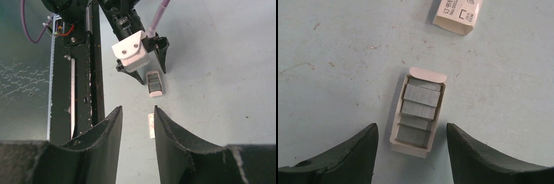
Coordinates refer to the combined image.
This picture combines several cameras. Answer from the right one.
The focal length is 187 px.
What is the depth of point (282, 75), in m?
0.165
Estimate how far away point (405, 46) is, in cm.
15.9
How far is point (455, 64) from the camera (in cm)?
15.6
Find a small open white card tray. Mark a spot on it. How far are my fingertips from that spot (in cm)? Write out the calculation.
Where the fingertips would meet: at (411, 127), depth ≈ 14.9 cm
Small open white card tray: at (395, 135), depth ≈ 15.5 cm
Ahead = object depth - fingertip depth = 15.5 - 14.9 = 0.6 cm
Right of the fingertips ≈ -1.4 cm
Down from the fingertips ≈ 0.8 cm
Straight-line distance = sqrt(ahead^2 + right^2 + down^2) = sqrt(0.6^2 + (-1.4)^2 + 0.8^2) = 1.7 cm
